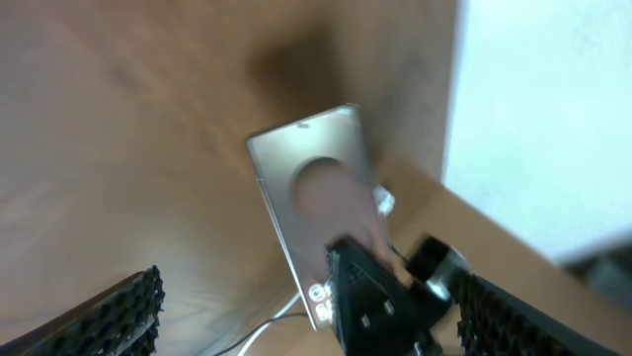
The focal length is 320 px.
Query: Relative to the gripper, how far over to the left or right is the phone at (308,153)? A rough figure will do.
Result: Left 6 millimeters
Query: If I'm looking through this camera, how far away is the phone at (308,153)? A rough figure will do.
Result: 213 millimeters
